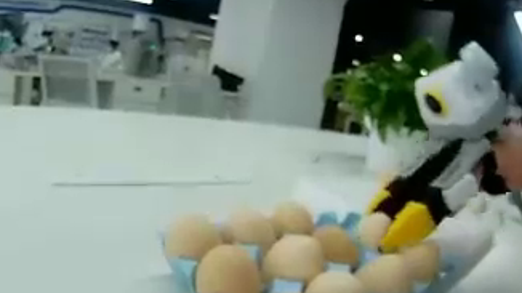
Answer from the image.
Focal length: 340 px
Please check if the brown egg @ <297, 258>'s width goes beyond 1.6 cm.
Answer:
Yep
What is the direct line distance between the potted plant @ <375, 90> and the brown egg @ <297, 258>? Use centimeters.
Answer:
Around 64.7 cm.
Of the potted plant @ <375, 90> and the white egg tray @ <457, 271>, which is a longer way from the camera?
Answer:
The potted plant.
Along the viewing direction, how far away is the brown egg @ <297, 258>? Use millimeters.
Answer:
Somewhere near 204 mm.
